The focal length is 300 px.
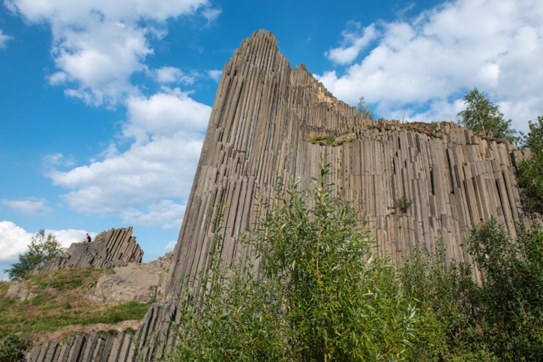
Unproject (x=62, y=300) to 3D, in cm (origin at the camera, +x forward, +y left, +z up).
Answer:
(1406, 985, -563)

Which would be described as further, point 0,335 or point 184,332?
point 0,335

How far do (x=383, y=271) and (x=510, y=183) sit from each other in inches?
589

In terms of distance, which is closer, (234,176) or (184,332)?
(184,332)

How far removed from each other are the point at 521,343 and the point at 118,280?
16.0 metres

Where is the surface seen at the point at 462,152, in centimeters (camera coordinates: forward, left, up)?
(1631, -1043, 154)

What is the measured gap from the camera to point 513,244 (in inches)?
229

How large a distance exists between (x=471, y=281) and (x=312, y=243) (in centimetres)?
519

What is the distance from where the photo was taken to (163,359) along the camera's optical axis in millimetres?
3307

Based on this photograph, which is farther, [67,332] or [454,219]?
[454,219]

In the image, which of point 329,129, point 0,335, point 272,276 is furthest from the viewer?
point 329,129

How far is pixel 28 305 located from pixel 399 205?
730 inches

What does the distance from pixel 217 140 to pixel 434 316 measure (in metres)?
9.13

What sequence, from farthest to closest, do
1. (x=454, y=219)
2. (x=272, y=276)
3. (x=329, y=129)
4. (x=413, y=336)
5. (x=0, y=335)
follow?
(x=329, y=129) → (x=454, y=219) → (x=0, y=335) → (x=272, y=276) → (x=413, y=336)

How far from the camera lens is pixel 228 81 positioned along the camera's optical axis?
13086 mm

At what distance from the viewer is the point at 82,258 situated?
766 inches

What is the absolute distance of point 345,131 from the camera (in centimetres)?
2158

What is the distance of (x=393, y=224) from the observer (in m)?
14.8

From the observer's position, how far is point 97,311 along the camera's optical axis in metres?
12.0

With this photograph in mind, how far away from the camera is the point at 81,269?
712 inches

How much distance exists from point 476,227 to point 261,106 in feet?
32.2

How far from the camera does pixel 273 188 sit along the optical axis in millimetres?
13000

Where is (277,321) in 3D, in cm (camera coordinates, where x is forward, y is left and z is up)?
(329, -6, -155)
